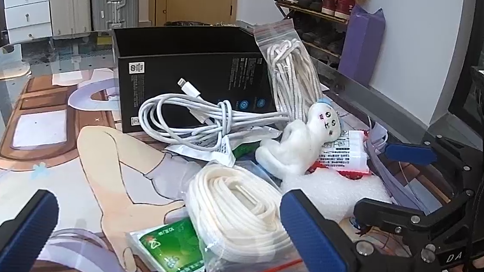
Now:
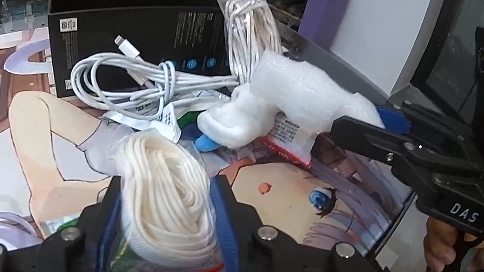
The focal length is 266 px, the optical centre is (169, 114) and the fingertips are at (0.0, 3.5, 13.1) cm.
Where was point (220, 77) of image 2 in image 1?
[270, 114]
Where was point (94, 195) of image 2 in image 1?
[162, 216]
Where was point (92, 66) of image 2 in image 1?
[157, 105]
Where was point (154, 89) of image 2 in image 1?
[213, 125]
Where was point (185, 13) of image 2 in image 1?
[237, 58]
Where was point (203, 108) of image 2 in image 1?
[254, 140]
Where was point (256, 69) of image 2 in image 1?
[306, 106]
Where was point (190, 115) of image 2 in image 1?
[244, 147]
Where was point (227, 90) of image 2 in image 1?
[275, 125]
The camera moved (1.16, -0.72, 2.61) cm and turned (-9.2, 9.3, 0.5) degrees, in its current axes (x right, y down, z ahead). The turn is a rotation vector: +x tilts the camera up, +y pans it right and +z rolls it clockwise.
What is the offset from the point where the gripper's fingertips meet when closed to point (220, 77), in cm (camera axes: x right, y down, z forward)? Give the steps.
Match in image 1: (270, 114)
Lens distortion: small
With the camera's turn undone = (270, 114) rotated by (9.2, -9.3, -0.5) degrees = (224, 71)
Disparity in y = 71 - 77 = -6 px, too small to triangulate
Estimated depth ≈ 19.8 cm
Right of the camera = (x - centre x) * depth / focal length = (220 - 169) * 19.8 / 266 = 3.8 cm
Down from the camera = (y - centre y) * depth / focal length = (77 - 114) * 19.8 / 266 = -2.8 cm
From the fingertips = (right, down, depth) - fingertips = (3.8, -2.8, 19.8) - (0.0, 3.5, 13.1) = (3.8, -6.3, 6.7) cm
Between the fingers? no
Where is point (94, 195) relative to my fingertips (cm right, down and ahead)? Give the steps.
Match in image 1: (162, 216)
Lens distortion: too large to triangulate
Estimated depth ≈ 14.7 cm
Right of the camera ≈ -4.4 cm
Down from the camera ≈ 4.8 cm
From the fingertips = (right, down, depth) - fingertips = (-4.4, 4.8, 14.7) - (0.0, 3.5, 13.1) = (-4.4, 1.3, 1.6) cm
Between the fingers? maybe
